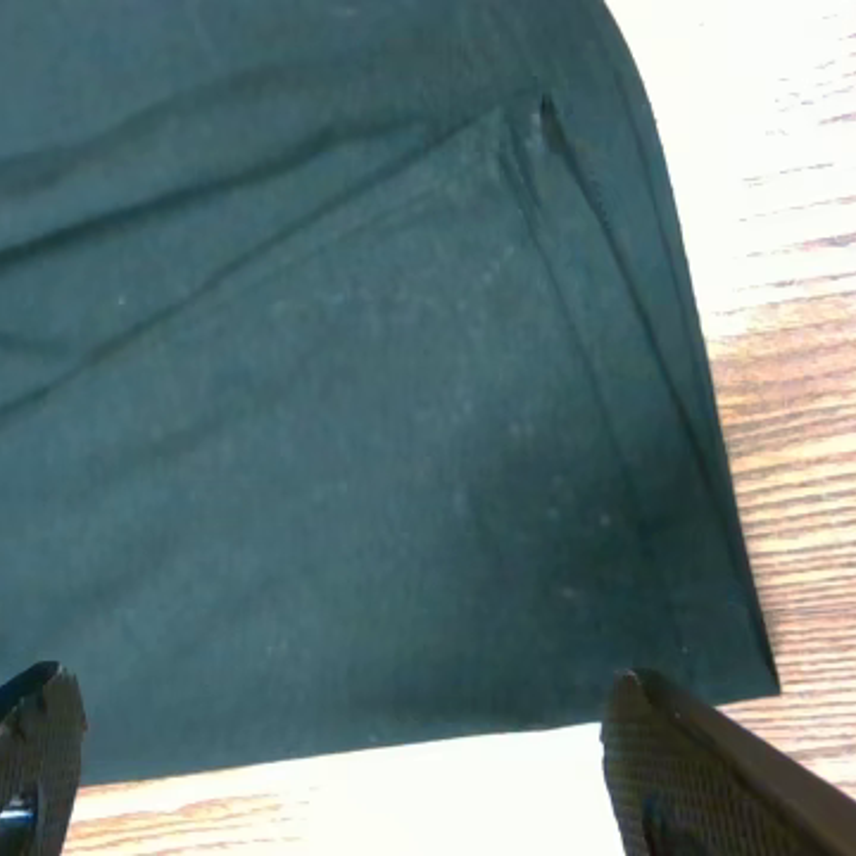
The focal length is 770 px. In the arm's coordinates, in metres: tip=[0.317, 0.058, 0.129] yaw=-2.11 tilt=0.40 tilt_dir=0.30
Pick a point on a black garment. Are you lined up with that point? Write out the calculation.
Black garment: pixel (181, 391)
Going straight down, the gripper lands at: (484, 469)
Offset right in the picture ~ -0.100 m
Offset up in the picture ~ 0.018 m
Picture right, in the arm's axes = (cos(yaw), sin(yaw)) = (cos(-2.11), sin(-2.11)) = (-0.513, -0.858)
Picture up, in the arm's axes = (-sin(yaw), cos(yaw)) = (0.858, -0.513)
Move = offset right * picture right + offset up * picture up = -0.100 * (-0.513, -0.858) + 0.018 * (0.858, -0.513) = (0.067, 0.077) m
Goal = tip + move = (0.317, 0.058) + (0.067, 0.077) = (0.384, 0.135) m
Length of the move = sqrt(0.067**2 + 0.077**2) = 0.102 m
Lined up (within 0.02 m)? 0.102 >= 0.02, so no
